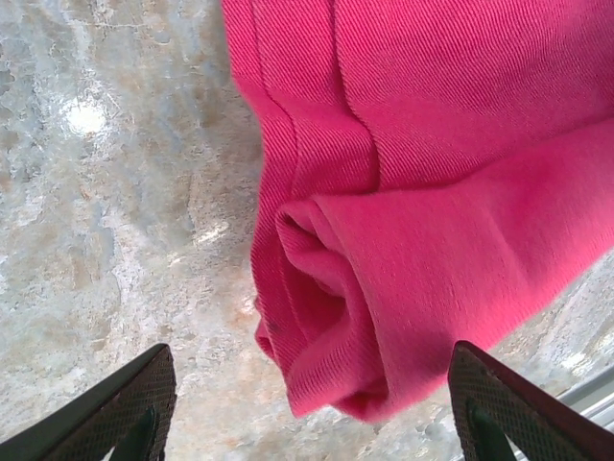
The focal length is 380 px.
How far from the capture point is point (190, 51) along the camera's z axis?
0.490 ft

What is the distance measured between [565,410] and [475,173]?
117 mm

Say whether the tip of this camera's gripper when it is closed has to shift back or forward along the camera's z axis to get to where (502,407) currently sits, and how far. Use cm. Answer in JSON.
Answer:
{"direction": "back", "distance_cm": 2.6}

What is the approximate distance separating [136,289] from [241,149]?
0.088m

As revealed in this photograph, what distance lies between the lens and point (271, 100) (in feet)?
0.490

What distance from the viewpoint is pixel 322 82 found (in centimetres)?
15.3

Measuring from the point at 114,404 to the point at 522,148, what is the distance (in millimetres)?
180

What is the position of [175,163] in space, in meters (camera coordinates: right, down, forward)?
(-0.058, -0.031, 0.166)

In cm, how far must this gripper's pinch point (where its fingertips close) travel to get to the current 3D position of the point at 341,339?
2.8

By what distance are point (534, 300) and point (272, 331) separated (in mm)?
97

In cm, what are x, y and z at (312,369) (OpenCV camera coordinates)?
(0.2, 4.5, 12.5)

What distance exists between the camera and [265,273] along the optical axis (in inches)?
6.13

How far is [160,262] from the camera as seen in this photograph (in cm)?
18.4

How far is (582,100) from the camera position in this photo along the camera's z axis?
0.577ft

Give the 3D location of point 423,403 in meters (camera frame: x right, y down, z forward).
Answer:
(0.087, 0.126, 0.278)

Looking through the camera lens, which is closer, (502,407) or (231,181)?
(502,407)

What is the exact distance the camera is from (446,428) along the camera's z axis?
29.9cm

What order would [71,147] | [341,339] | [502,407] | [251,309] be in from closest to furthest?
1. [502,407]
2. [341,339]
3. [71,147]
4. [251,309]

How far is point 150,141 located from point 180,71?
32 millimetres

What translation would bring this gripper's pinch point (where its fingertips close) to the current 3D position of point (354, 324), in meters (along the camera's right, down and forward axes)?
(0.014, -0.005, 0.023)

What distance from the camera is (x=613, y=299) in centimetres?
27.8

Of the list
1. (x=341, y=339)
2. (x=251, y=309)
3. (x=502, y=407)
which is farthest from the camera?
(x=251, y=309)

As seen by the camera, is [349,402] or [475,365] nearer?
[475,365]

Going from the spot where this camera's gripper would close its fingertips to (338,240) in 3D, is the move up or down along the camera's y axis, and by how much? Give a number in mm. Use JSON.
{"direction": "up", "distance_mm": 31}

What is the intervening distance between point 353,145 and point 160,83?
8.2 centimetres

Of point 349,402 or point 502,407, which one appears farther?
point 349,402

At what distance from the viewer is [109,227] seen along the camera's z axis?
171 mm
